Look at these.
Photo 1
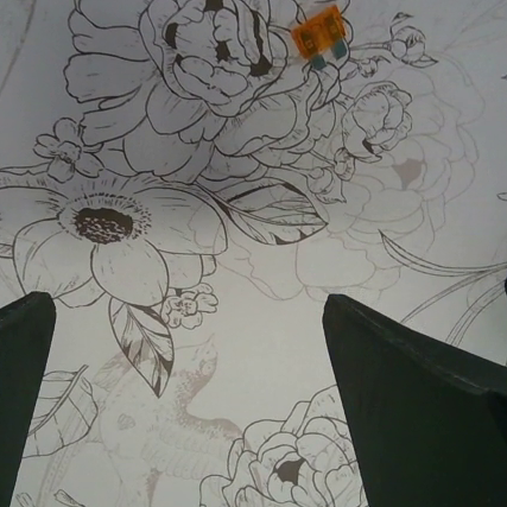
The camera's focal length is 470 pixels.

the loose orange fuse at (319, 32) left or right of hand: right
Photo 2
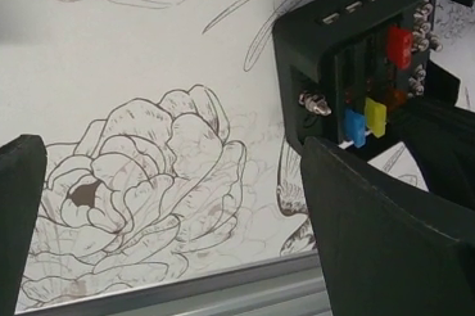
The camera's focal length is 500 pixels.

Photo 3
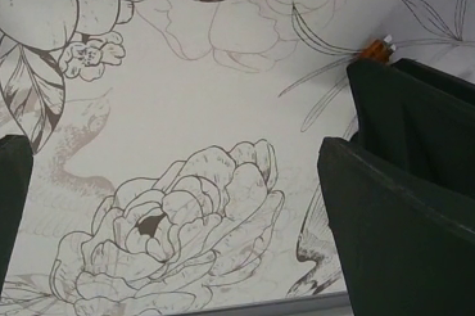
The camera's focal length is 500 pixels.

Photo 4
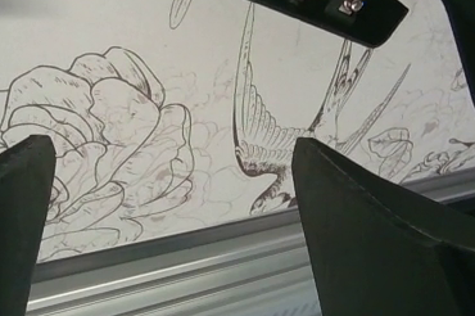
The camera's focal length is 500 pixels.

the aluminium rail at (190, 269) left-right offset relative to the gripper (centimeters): right by 1.5
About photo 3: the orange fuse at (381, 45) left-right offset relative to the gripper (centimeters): right by 11.1
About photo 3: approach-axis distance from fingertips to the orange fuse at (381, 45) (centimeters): 9.8
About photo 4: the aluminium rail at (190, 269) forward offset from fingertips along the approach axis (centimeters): 3.4
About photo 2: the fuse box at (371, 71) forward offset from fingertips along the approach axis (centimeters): 7.2
